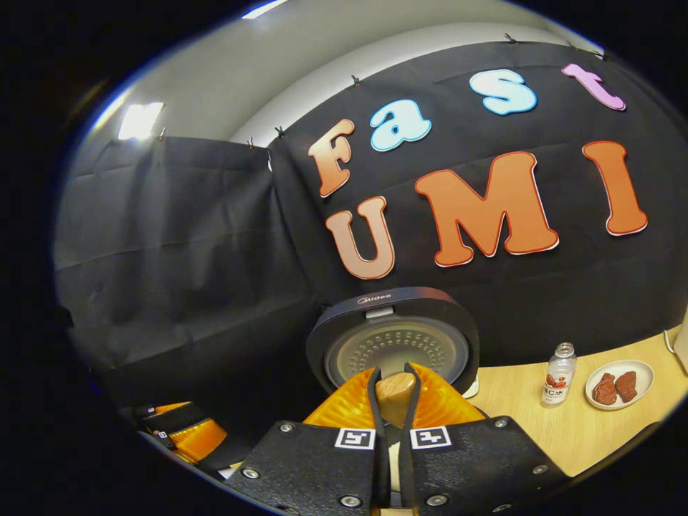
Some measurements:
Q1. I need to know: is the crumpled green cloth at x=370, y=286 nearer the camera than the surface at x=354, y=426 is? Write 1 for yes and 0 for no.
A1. not in frame

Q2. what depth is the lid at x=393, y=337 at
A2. 226mm

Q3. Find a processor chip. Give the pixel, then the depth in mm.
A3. not in this picture

